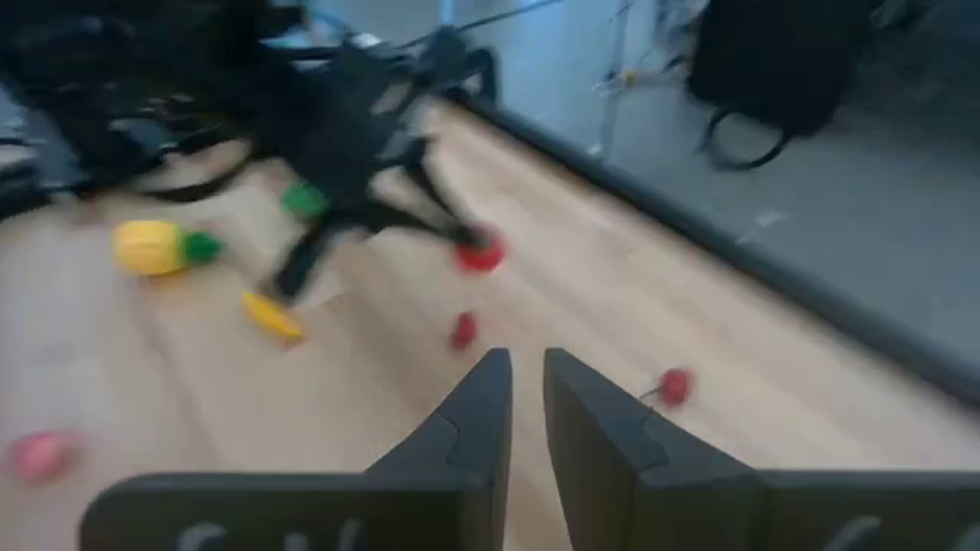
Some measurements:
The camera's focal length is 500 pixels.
Q: From the camera's view, to which side is the gripper displaced from the red berry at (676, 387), right or left? Format: JSON
A: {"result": "left"}
Q: Rotate the picture 90 degrees clockwise: which edge, bottom or top, is the red berry now closer to? Format: JSON
A: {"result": "bottom"}
